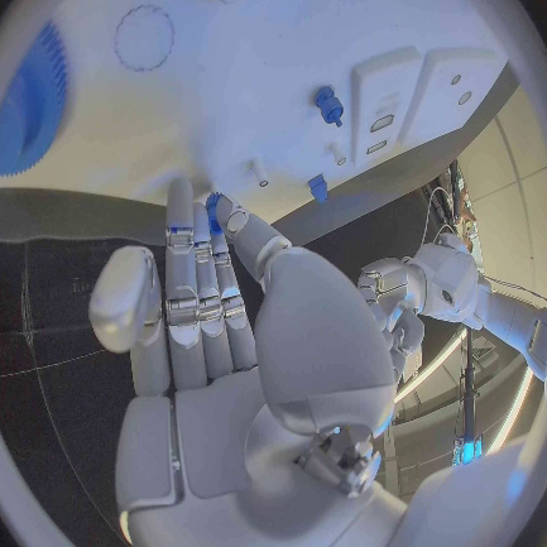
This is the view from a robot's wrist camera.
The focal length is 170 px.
From where the camera sits, does the surface at [318, 104] lie nearer than the surface at [307, 152]? Return a boolean. -> true
how far is it the surface at [308, 197] to the surface at [307, 152] -> 0.108 m
Please estimate how far the surface at [318, 104] lies from the surface at [224, 111]. -> 0.060 m
